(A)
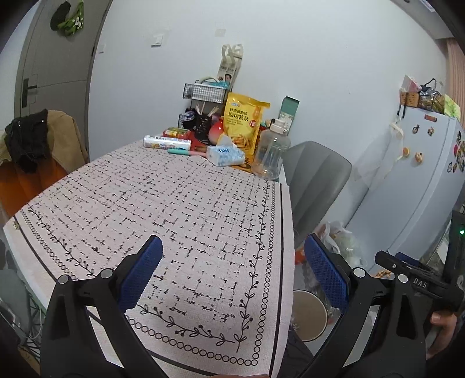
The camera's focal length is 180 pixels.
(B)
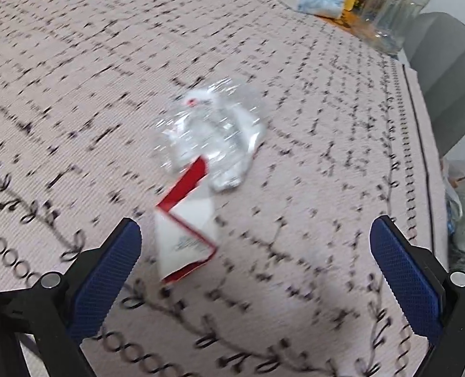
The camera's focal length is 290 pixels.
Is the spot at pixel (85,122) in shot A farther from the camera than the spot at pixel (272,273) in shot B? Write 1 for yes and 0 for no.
1
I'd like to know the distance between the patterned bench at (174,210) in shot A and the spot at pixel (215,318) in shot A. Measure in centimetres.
Approx. 26.6 cm.
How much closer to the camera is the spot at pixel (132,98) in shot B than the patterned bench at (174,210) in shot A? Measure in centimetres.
18.2 cm.
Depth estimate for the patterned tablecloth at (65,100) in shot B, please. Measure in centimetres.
Approx. 20.6 cm.
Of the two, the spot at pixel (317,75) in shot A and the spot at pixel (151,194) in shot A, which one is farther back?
The spot at pixel (317,75) in shot A.
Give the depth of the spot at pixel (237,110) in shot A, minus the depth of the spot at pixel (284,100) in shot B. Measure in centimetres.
49.9 cm.
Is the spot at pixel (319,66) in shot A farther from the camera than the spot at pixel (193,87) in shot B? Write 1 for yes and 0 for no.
1
